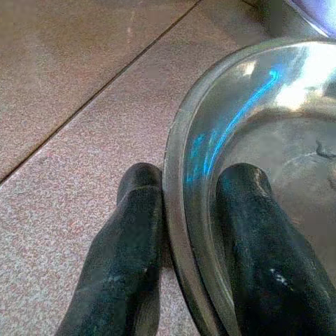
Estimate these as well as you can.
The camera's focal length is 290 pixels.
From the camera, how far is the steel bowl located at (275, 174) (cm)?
roughly 12.9 centimetres
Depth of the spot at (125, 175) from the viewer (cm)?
roughly 9.8 centimetres
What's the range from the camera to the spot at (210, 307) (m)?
roughly 0.067 metres
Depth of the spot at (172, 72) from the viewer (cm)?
roughly 15.5 centimetres
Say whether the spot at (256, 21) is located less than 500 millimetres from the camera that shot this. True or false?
true
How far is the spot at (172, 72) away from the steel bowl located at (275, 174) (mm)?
roughly 77 millimetres
